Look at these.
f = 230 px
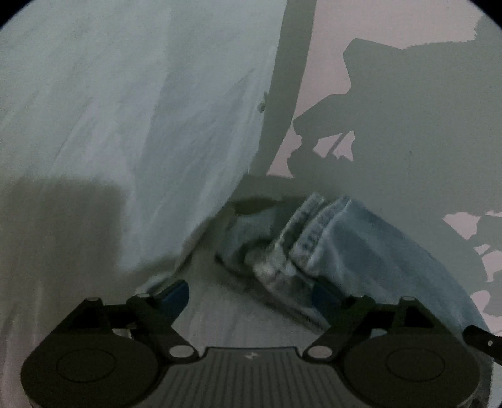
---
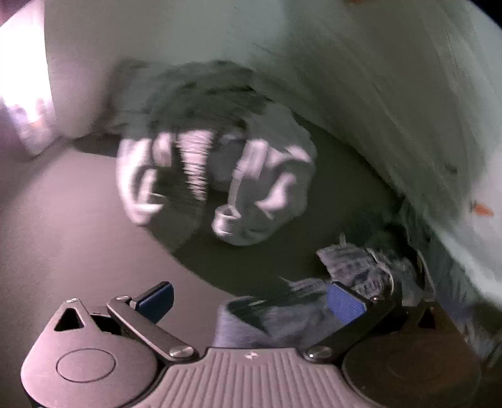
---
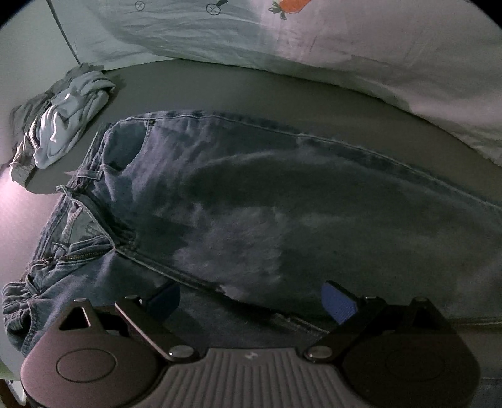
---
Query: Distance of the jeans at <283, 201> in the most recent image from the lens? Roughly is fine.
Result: about 23 centimeters
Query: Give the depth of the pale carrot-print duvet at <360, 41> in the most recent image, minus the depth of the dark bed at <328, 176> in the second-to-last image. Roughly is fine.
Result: -16 centimeters
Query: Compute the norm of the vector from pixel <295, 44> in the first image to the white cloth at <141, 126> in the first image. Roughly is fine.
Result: about 27 centimeters
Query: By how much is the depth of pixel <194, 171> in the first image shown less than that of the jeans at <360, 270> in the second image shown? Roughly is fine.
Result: 6 centimeters
